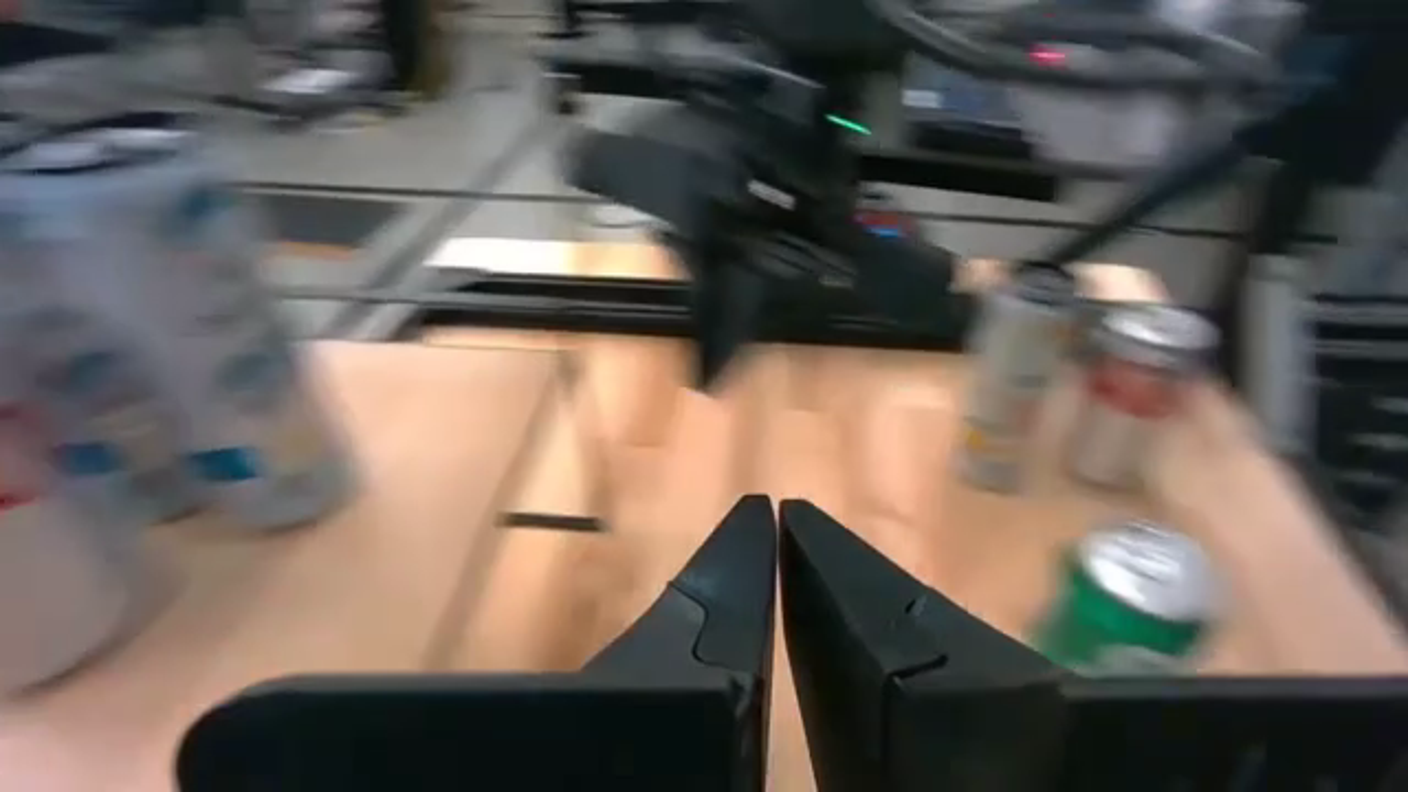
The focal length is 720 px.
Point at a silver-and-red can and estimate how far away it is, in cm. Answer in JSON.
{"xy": [1156, 342], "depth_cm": 45.0}
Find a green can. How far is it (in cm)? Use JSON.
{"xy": [1131, 617], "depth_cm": 30.0}
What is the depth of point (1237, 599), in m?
0.432
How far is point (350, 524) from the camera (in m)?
0.300
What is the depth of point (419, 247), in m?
2.547
